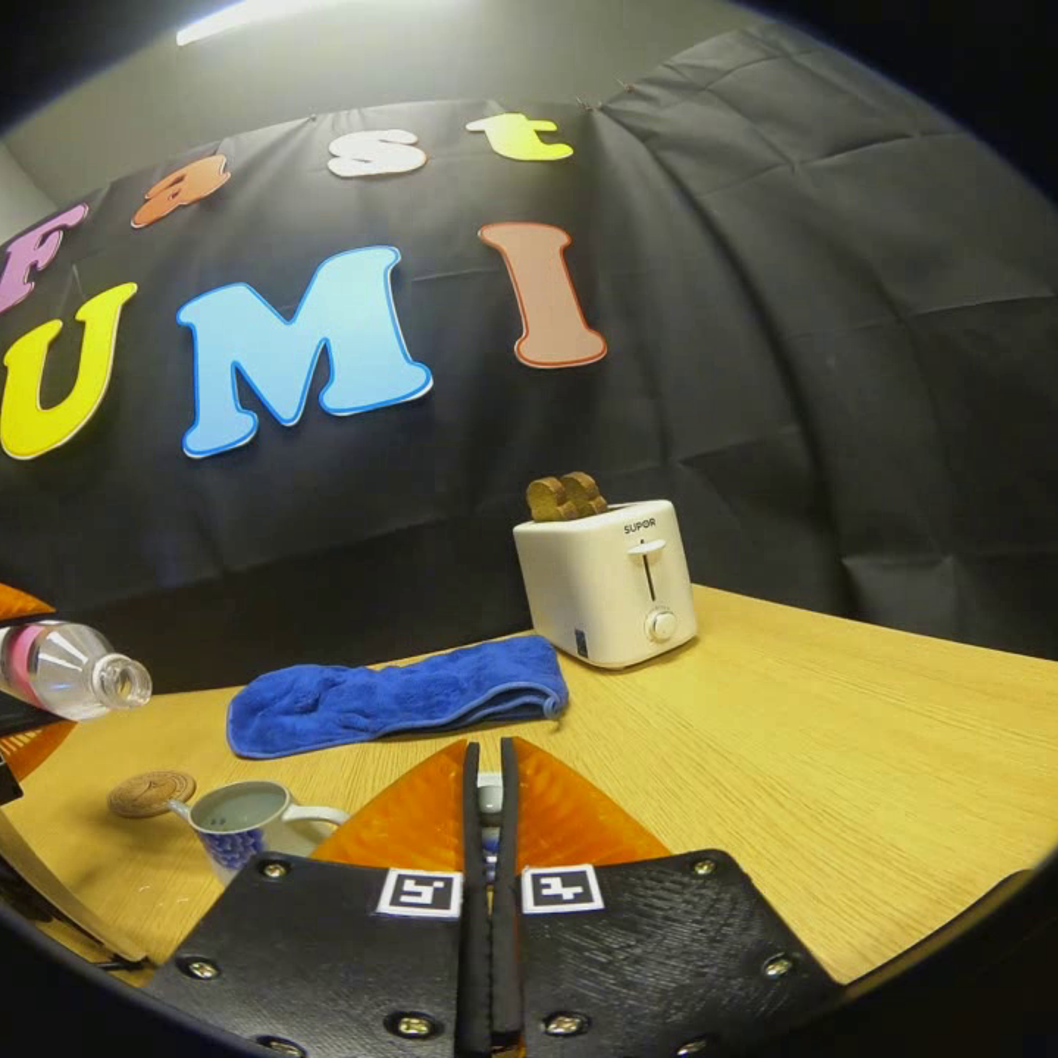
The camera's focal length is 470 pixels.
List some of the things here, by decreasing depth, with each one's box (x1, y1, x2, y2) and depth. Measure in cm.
1. colorful letter: [478, 222, 607, 369], 69.9 cm
2. colorful letter: [176, 245, 432, 458], 63.9 cm
3. blue towel: [226, 635, 567, 760], 43.2 cm
4. white toaster: [513, 500, 697, 669], 42.2 cm
5. round cork lid: [107, 770, 195, 818], 26.8 cm
6. blue and white mug: [181, 780, 348, 886], 17.7 cm

